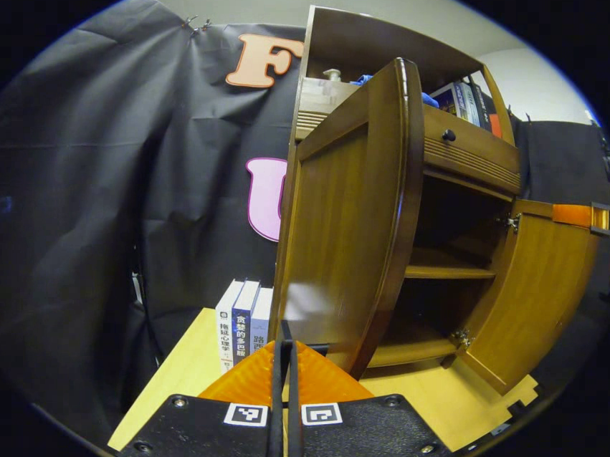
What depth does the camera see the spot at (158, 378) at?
Around 0.35 meters.

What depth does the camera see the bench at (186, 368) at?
Around 0.42 meters.

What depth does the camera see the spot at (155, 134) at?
Around 0.46 meters.

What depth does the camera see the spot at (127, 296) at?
Around 0.51 meters.

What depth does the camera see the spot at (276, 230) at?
Around 0.68 meters.

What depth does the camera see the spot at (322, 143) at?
Around 0.23 meters.

